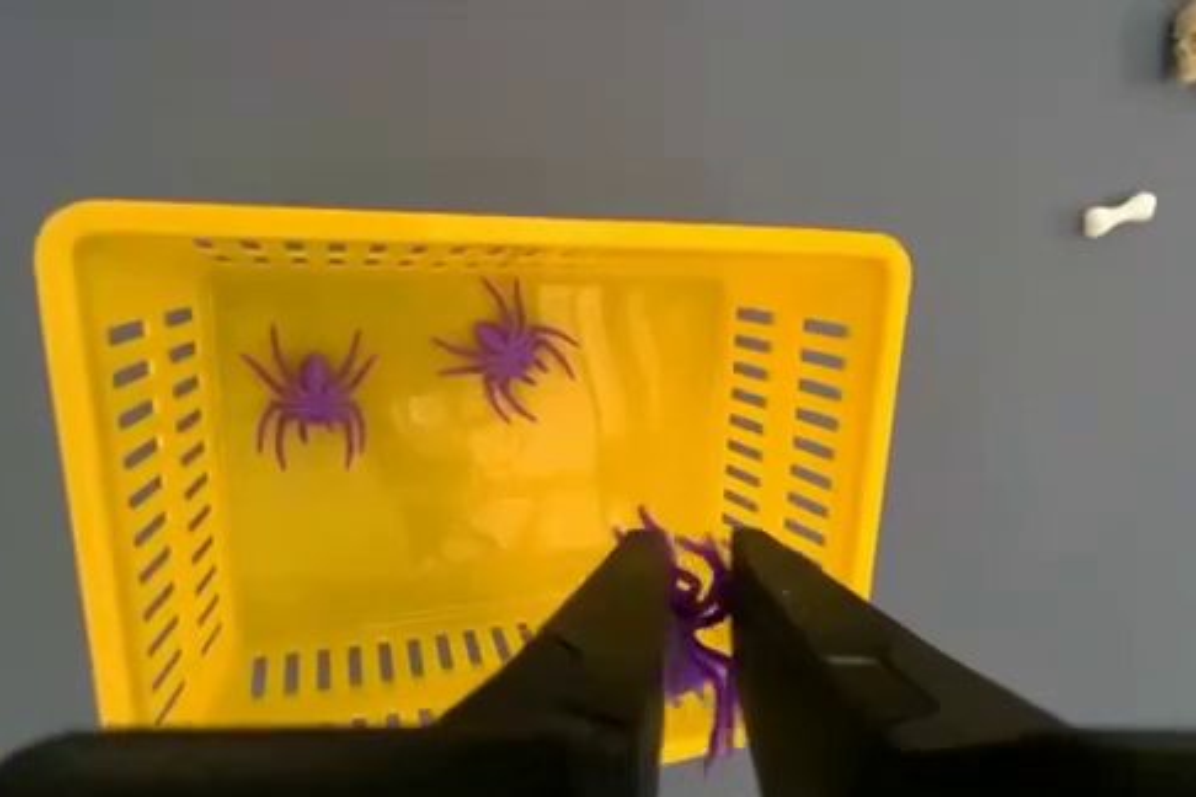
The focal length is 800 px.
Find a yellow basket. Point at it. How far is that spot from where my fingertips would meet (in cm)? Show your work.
Where the fingertips would meet: at (697, 576), depth ~ 10.9 cm
Yellow basket: at (473, 456), depth ~ 20.0 cm
Ahead = object depth - fingertip depth = 20.0 - 10.9 = 9.1 cm
Right of the fingertips ~ -4.7 cm
Down from the fingertips ~ -1.4 cm
Total distance = sqrt(ahead**2 + right**2 + down**2) = sqrt(9.1**2 + (-4.7)**2 + (-1.4)**2) = 10.3 cm
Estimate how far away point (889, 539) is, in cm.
25.4
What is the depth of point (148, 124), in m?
0.162
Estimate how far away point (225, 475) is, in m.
0.181
